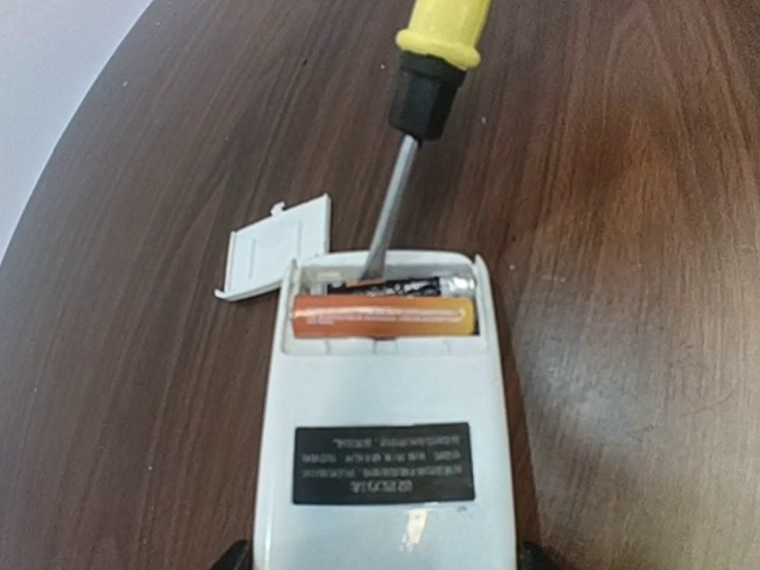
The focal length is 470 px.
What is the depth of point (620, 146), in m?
0.123
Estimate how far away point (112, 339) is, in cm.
22.2
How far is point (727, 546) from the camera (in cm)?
7.8
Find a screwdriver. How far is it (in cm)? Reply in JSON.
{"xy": [452, 6], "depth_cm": 8.3}
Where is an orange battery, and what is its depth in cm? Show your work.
Position in the image: (333, 315)
Endpoints: (293, 317), (475, 317)
Size in the image = 475 - 293 = 182 px
Physical size ~ 4.3 cm
Distance from the camera = focal length * physical size / size in the image = 470 * 4.3 / 182 = 11.1 cm
